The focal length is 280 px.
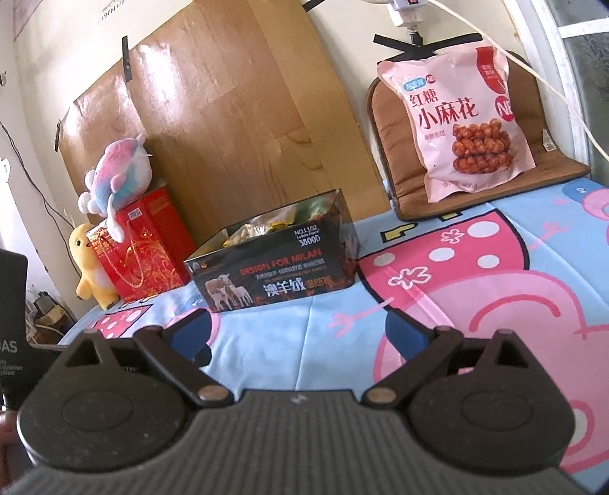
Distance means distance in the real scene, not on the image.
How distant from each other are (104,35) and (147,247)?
0.554 meters

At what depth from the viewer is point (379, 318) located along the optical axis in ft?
0.771

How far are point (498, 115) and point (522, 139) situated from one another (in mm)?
80

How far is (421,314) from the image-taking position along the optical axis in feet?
0.704

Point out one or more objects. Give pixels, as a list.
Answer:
- cable (541,80)

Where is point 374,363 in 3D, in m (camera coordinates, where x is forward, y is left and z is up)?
(0.192, -0.058, -0.088)

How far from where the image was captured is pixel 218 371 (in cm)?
25.1

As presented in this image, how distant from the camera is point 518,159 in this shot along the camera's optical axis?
334mm

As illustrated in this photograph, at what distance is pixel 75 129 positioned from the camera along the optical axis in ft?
1.786

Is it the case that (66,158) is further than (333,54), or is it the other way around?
(66,158)

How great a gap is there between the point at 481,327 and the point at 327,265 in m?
0.166

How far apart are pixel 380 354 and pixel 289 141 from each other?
0.404 m

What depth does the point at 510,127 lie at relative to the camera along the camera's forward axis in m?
0.311

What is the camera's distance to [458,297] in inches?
8.24

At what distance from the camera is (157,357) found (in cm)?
7.0

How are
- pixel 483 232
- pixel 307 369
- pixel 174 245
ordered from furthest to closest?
pixel 174 245 > pixel 483 232 > pixel 307 369

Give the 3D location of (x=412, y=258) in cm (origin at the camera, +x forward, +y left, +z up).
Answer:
(29.5, -12.8, -1.6)

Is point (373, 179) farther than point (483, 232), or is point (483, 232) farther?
point (373, 179)
